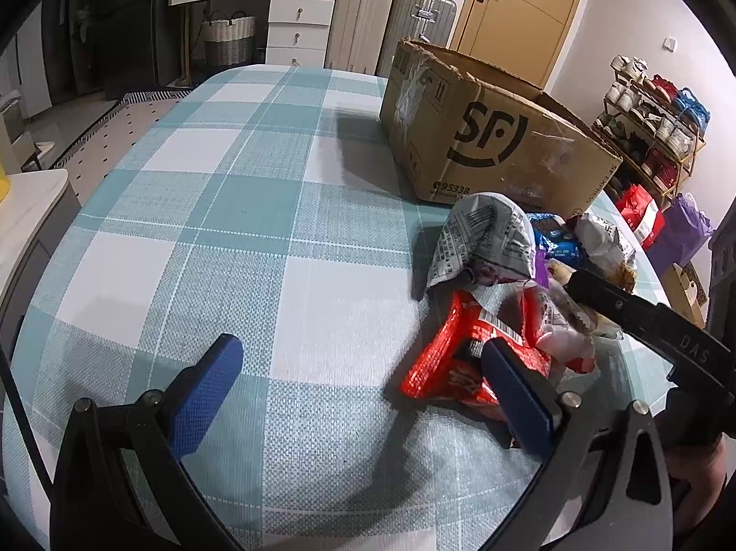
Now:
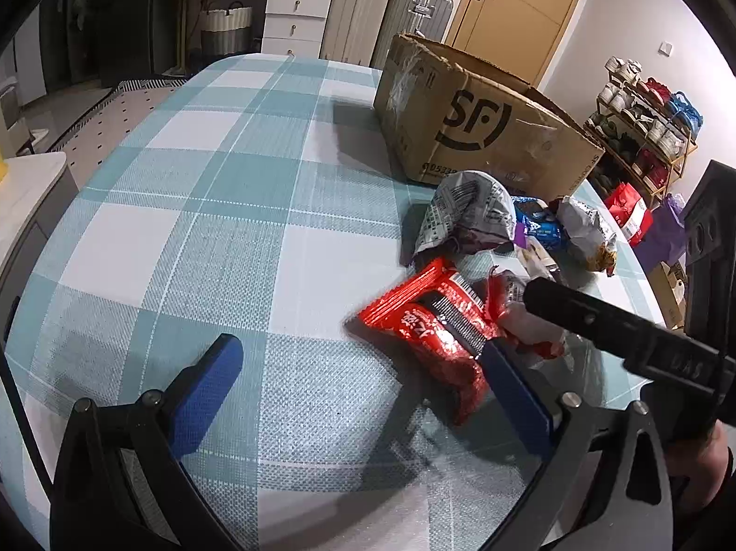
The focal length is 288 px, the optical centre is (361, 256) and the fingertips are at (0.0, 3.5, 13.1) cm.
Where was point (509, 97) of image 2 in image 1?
[525, 108]
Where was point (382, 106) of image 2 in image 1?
[388, 118]
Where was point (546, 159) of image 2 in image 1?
[564, 172]
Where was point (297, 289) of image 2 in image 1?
[299, 330]
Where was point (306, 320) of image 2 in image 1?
[310, 363]
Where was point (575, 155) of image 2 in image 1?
[593, 167]
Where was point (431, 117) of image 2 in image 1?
[441, 132]
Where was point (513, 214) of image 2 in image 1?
[533, 241]
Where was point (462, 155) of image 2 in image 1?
[475, 172]
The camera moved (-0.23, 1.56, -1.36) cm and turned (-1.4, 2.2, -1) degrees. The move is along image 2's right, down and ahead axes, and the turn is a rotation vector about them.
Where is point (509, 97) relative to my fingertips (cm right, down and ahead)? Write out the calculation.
Match in image 1: (525, 108)
Lens distortion: too large to triangulate
Estimated depth ≈ 17.0 cm
Right of the camera ≈ 11.1 cm
Down from the camera ≈ -11.8 cm
From the fingertips = (right, down, depth) − fingertips = (11.1, -11.8, 17.0) − (0.0, 3.5, 13.1) = (11.1, -15.3, 3.9) cm
Between the fingers? no
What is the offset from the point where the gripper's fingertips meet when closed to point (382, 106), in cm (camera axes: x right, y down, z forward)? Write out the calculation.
Match in image 1: (388, 118)
Lens distortion: too large to triangulate
Estimated depth ≈ 28.8 cm
Right of the camera ≈ 2.3 cm
Down from the camera ≈ -16.6 cm
From the fingertips = (right, down, depth) − fingertips = (2.3, -16.6, 28.8) − (0.0, 3.5, 13.1) = (2.3, -20.1, 15.7) cm
Between the fingers? no
